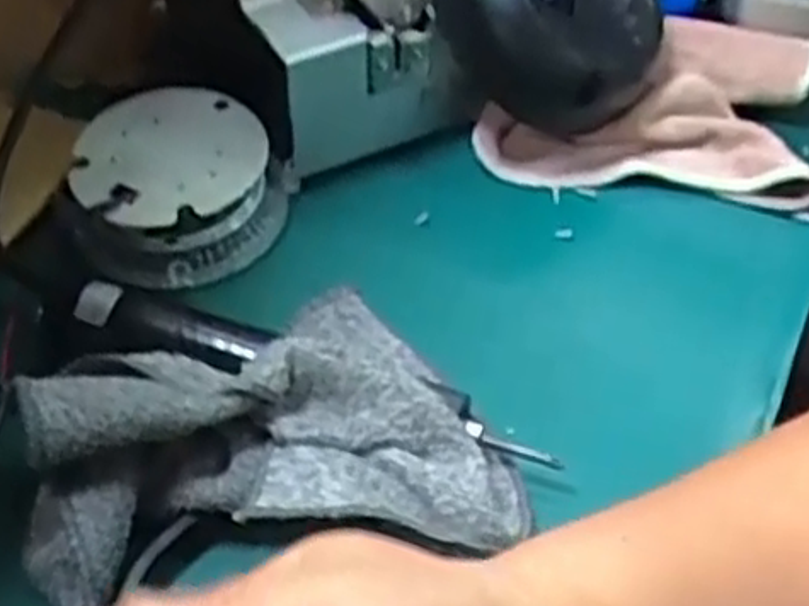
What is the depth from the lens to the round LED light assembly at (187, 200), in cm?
56.7
